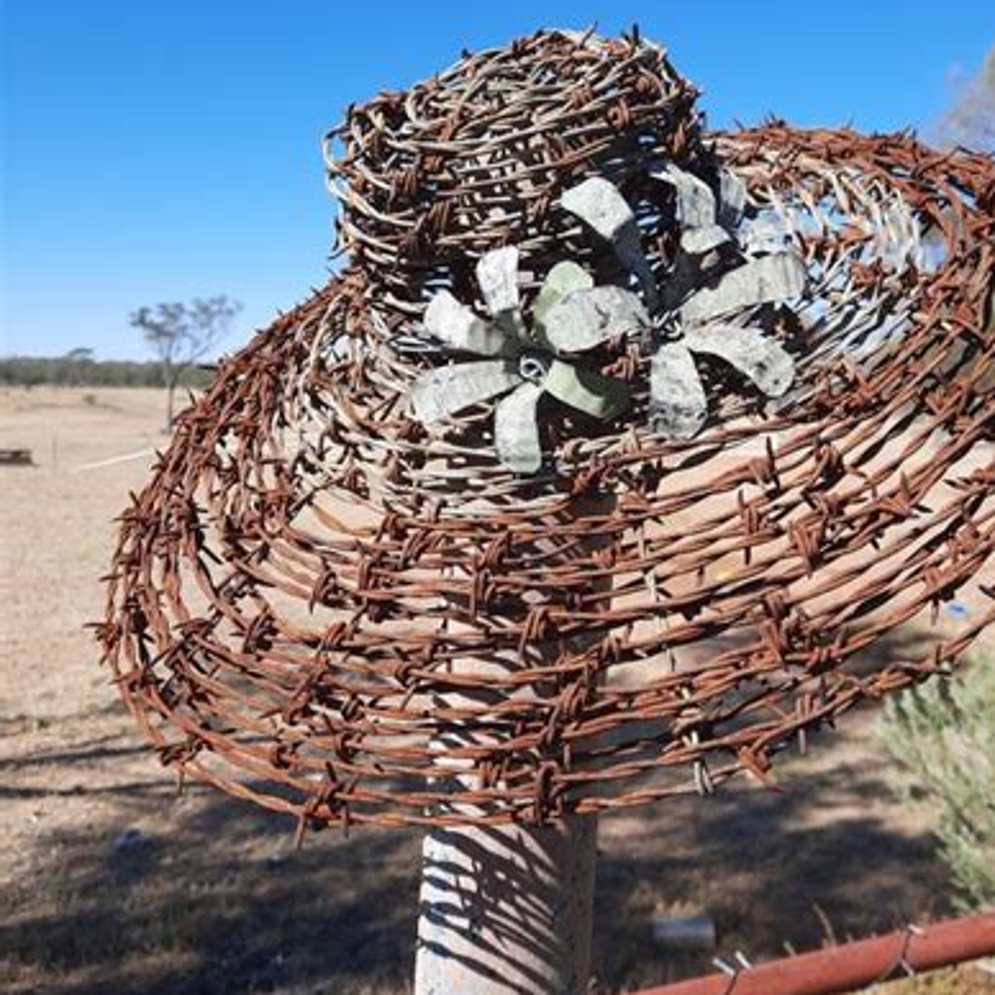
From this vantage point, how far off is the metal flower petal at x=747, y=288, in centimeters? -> 90.1 centimeters
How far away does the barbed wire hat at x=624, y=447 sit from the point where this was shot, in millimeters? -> 854 millimeters
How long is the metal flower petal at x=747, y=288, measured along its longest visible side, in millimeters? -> 67 millimeters
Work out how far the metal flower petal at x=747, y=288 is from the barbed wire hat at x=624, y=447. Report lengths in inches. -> 4.4 inches
